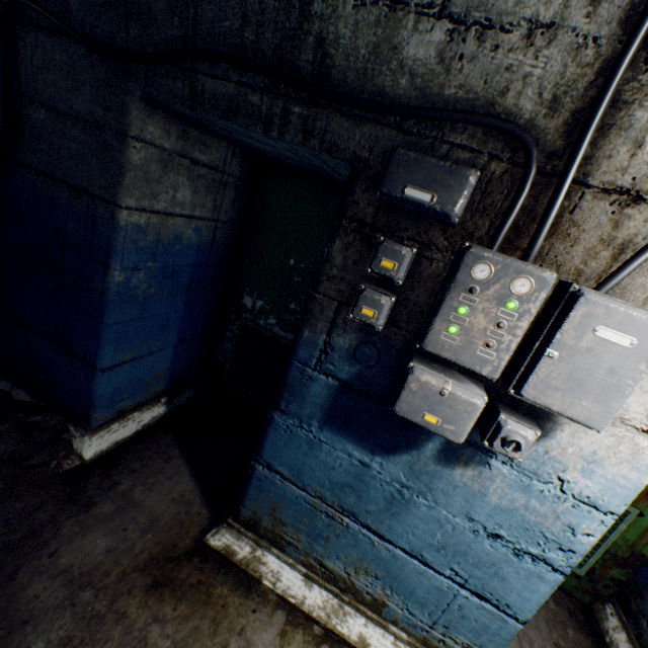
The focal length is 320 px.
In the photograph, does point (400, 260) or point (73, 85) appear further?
point (73, 85)

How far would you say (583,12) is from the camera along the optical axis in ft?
2.84

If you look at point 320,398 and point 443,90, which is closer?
point 443,90

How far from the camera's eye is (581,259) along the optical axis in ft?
3.52

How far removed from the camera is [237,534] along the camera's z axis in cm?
183

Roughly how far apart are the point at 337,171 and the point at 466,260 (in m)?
0.95

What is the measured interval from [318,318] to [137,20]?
1.48 m

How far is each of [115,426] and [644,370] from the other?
109 inches

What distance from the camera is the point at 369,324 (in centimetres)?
124

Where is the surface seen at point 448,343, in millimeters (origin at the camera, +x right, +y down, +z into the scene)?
(423, 67, 1104)

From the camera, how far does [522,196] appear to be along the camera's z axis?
3.40ft

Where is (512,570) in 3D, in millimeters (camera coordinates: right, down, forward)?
(798, 1042, 1369)

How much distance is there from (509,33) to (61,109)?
2.03m

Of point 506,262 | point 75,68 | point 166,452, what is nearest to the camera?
point 506,262

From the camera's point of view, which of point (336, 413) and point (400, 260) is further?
point (336, 413)

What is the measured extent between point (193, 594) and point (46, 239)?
2.10 metres

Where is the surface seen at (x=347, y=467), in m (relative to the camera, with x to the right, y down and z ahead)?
(0.11, 0.68, 1.53)

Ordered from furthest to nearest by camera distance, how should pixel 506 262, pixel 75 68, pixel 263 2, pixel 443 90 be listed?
pixel 75 68 > pixel 263 2 > pixel 443 90 > pixel 506 262

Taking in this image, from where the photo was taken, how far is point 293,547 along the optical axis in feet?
5.73

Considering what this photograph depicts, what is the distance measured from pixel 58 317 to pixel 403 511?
2.25m

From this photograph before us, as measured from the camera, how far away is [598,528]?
4.01 ft

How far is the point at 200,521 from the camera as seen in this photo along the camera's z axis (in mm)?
1957

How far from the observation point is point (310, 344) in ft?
4.81
